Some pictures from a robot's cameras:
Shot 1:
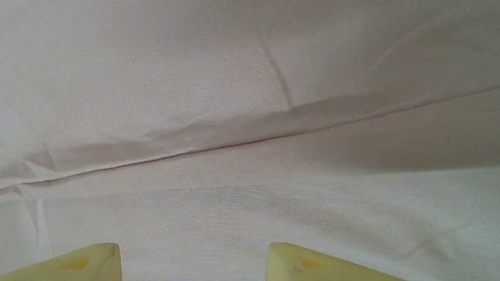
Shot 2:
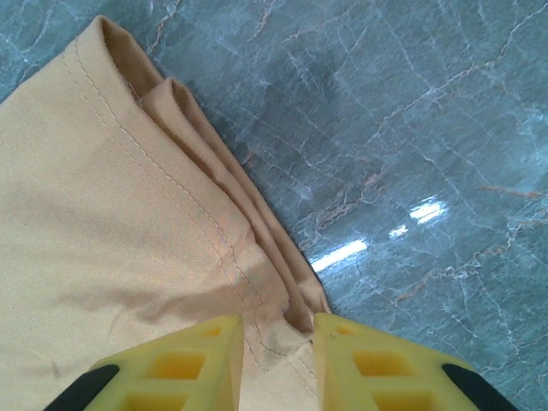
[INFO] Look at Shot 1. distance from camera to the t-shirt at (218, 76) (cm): 14
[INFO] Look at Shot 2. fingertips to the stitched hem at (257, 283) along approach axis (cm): 3
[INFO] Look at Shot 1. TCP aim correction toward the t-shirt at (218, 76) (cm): 1 to the right / 2 up
